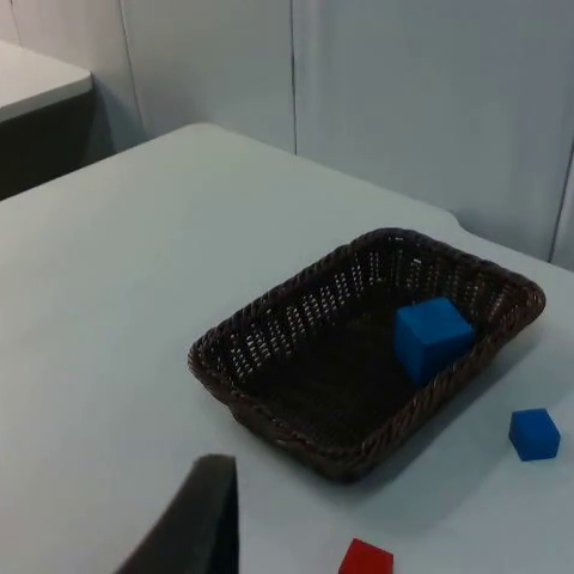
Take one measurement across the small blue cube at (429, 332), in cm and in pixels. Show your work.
Real span: about 6.7 cm
Opposite edges: (398, 358), (457, 311)
Span in pixels = sqrt((457 - 398)^2 + (358 - 311)^2) = 75 px
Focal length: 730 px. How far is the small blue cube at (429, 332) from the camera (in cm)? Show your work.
Distance from the camera = focal length * real span / span in pixels = 730 * 6.7 / 75 = 65.2 cm
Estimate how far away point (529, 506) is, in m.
0.555
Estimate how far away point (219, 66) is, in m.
1.095
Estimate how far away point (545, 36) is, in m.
0.726
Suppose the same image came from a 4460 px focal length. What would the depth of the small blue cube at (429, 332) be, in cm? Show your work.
Distance from the camera = focal length * real span / span in pixels = 4460 * 6.7 / 75 = 398.4 cm
